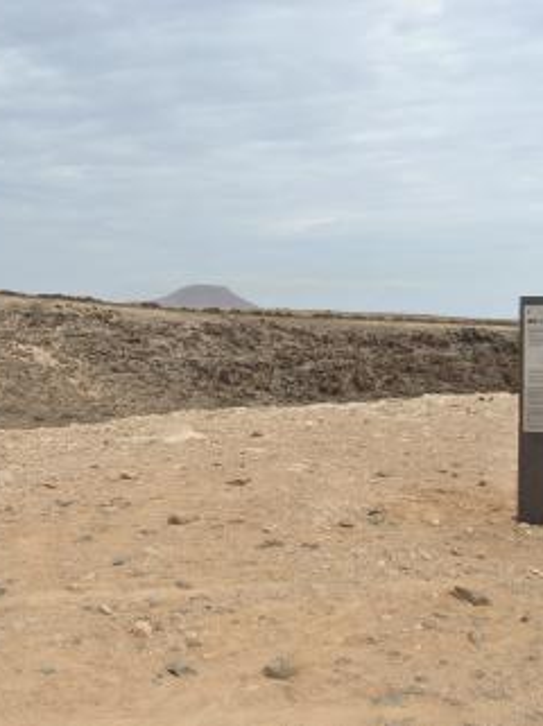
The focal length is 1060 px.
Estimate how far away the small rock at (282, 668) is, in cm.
475.4
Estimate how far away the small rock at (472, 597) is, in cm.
556.4
